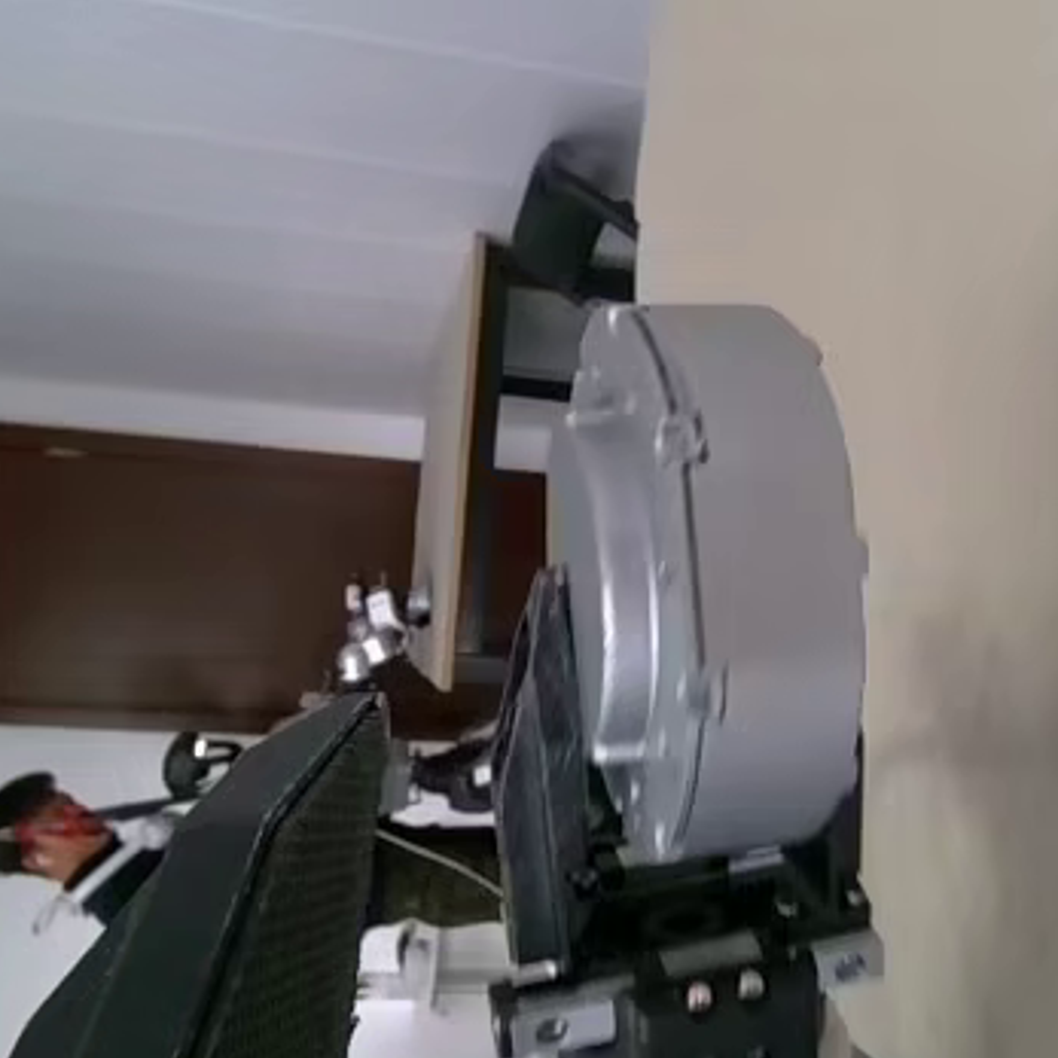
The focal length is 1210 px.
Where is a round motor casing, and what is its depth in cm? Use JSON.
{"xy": [705, 544], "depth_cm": 15.7}
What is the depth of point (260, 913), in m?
0.072
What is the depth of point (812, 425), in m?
0.165
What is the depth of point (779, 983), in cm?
20.6
